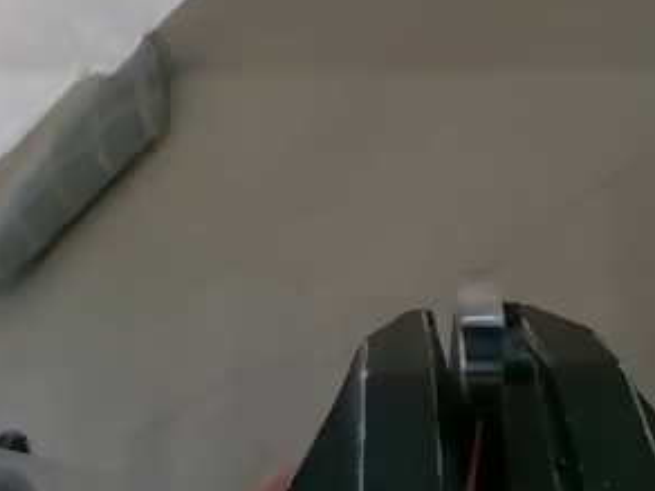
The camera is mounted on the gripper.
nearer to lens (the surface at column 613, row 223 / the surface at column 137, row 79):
the surface at column 613, row 223
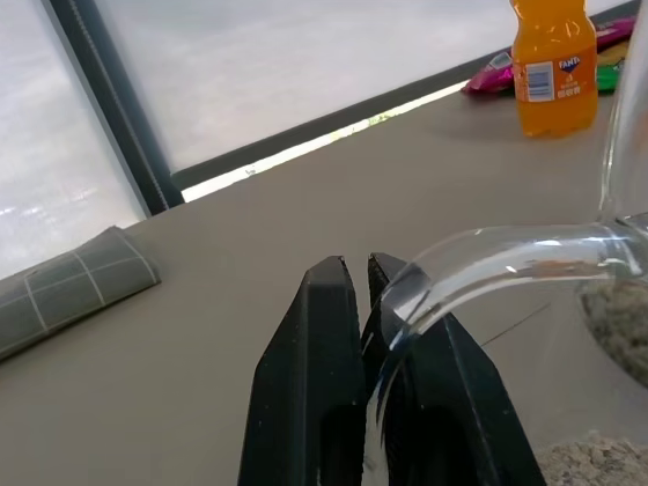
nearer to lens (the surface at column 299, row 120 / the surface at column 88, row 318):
the surface at column 88, row 318
